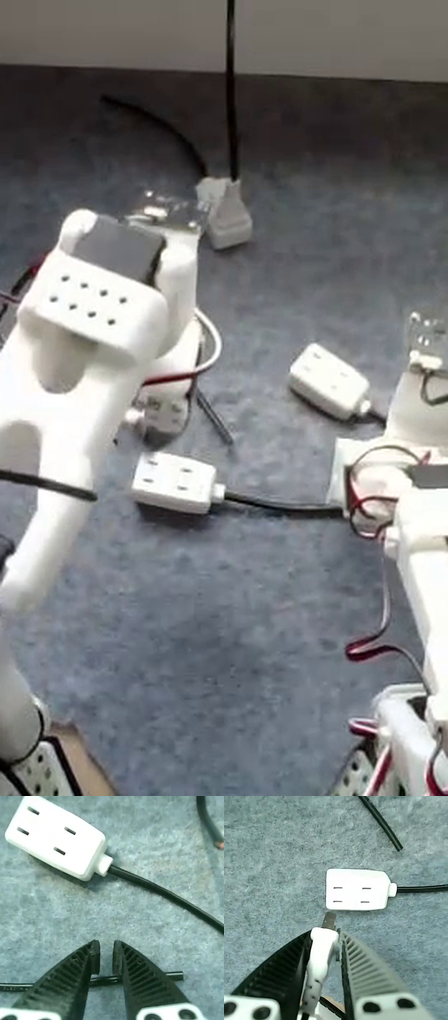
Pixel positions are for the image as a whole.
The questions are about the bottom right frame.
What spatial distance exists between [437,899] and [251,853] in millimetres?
164

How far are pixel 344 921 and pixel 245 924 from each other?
9.9 centimetres

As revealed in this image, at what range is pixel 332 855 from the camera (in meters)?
0.172

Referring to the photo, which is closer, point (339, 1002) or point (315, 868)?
point (315, 868)

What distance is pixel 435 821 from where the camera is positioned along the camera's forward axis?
0.522ft

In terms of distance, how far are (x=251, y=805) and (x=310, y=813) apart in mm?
44

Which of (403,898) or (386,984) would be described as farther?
(403,898)

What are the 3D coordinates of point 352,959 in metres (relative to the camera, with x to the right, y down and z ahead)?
(0.008, 0.025, 0.102)

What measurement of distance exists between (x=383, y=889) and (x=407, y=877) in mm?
30

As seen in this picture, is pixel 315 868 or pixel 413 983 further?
pixel 413 983

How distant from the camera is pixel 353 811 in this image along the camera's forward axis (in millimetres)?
156

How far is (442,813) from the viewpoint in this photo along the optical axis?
0.513 ft

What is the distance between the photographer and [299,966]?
0.101m

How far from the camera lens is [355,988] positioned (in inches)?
3.31

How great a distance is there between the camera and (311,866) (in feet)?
0.580

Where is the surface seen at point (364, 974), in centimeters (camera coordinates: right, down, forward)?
(1.2, 2.9, 9.2)

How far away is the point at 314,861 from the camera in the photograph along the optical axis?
0.175m
